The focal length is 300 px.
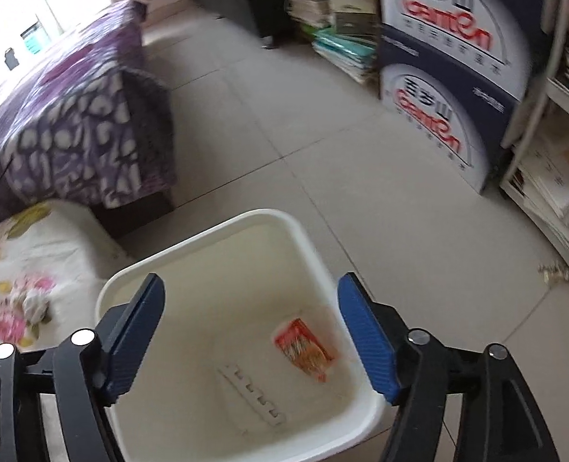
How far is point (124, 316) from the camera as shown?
0.266ft

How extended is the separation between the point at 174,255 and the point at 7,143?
1.474 ft

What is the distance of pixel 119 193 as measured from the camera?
0.43 metres

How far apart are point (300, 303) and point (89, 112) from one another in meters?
0.45

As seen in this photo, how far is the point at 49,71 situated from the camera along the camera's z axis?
541 mm

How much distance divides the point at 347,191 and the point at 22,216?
63.9cm

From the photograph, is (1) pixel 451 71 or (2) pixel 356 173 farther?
(2) pixel 356 173

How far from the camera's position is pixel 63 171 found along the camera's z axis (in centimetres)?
40.1

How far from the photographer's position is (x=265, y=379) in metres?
0.41

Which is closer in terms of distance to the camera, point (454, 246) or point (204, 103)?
point (454, 246)

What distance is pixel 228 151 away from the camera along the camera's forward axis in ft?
2.39

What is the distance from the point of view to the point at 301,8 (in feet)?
2.58

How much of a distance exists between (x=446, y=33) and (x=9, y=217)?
911 mm

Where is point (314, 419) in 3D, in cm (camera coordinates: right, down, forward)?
(5.1, 27.8, 37.1)

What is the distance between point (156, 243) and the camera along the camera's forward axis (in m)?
0.62

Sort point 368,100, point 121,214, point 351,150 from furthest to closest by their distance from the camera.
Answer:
1. point 368,100
2. point 351,150
3. point 121,214

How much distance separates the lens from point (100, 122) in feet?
1.26

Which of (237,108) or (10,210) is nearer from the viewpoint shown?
(10,210)

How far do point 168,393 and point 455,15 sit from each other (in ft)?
2.30

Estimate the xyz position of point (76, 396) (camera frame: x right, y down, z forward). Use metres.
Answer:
(-0.045, 0.039, 0.046)

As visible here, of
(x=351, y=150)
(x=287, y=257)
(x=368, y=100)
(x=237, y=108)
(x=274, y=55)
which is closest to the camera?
(x=287, y=257)

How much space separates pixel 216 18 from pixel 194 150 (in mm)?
1208

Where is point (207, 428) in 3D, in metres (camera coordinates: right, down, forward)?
(-0.091, 0.261, 0.315)
